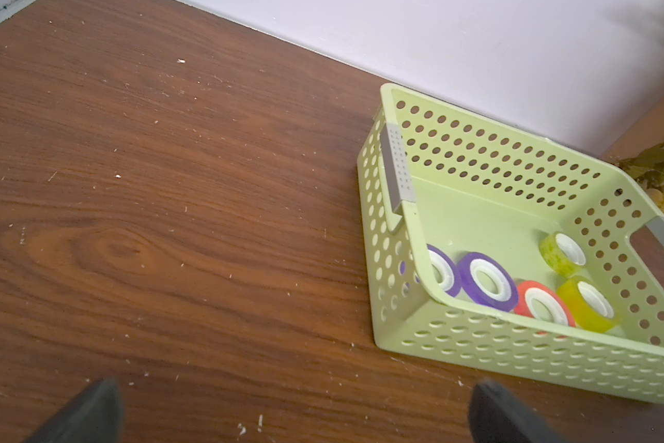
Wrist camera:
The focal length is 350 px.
A gripper heading camera-left to come level with the purple roll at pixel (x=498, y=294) halts here. Which error is this, stopped short or overshot? Answer in JSON.
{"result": "overshot"}
For a grab at the centre of this view, which way would the grab be too far relative to the purple roll, right or left? Answer in JSON.
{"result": "left"}
